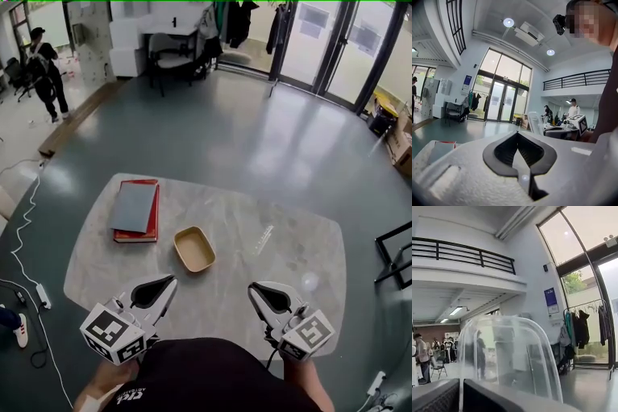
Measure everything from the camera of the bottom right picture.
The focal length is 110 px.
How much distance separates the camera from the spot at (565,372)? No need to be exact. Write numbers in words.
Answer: Two hundred fifty-nine centimetres
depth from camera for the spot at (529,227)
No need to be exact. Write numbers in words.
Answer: Three hundred seventy-one centimetres
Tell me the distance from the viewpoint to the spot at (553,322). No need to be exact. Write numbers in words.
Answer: Three hundred twenty-one centimetres
